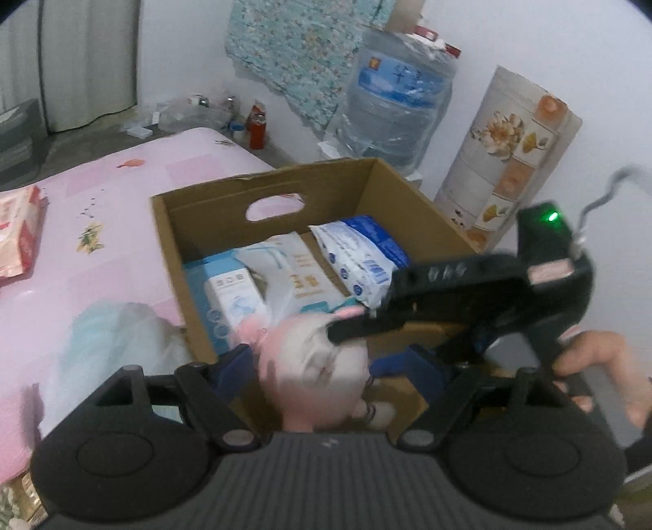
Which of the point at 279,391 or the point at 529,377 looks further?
the point at 279,391

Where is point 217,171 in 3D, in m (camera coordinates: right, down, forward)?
(-0.203, -0.192, 0.499)

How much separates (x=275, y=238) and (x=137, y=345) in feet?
0.69

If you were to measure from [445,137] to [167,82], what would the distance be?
183.8 centimetres

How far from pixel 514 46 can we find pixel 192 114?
1674 millimetres

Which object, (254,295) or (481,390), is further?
(254,295)

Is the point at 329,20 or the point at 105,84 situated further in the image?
the point at 105,84

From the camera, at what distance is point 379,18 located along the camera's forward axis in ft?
2.47

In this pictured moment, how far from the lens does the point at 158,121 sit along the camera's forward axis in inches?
59.61

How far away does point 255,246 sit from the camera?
0.35 metres

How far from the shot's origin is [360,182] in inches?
15.99

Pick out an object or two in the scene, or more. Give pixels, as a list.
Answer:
- cardboard box [179,253]

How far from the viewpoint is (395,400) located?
29.6 cm

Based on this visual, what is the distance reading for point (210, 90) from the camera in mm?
1701

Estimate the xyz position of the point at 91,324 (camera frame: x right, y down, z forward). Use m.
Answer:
(-0.172, 0.034, 0.167)

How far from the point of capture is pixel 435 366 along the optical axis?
4.25 inches

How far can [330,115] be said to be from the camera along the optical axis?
3.683 feet

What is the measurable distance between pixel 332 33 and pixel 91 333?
1.27m
